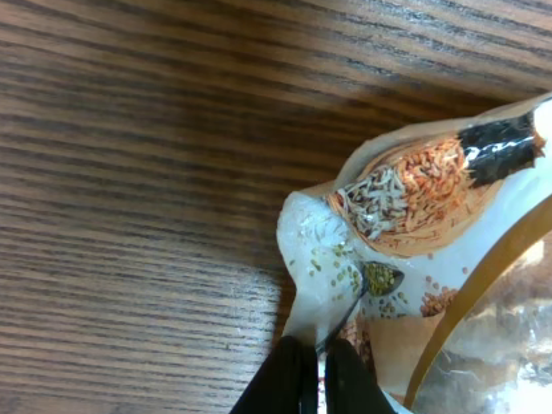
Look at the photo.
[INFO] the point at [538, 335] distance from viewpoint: 3 inches
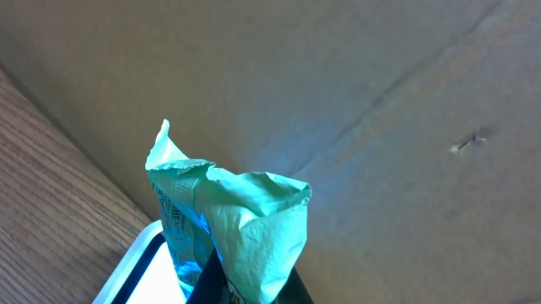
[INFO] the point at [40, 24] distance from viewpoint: 9 inches
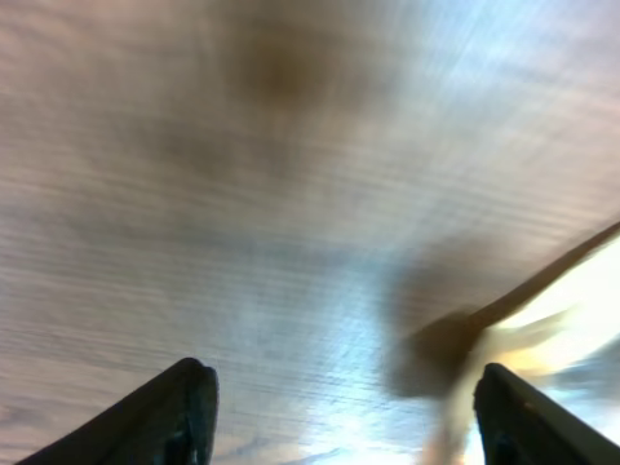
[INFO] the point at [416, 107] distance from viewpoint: 5 inches
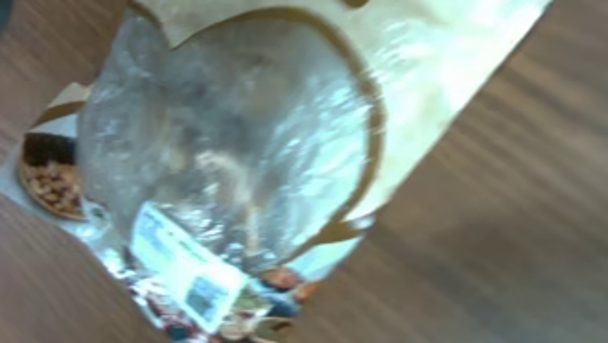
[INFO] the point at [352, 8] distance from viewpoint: 8 inches
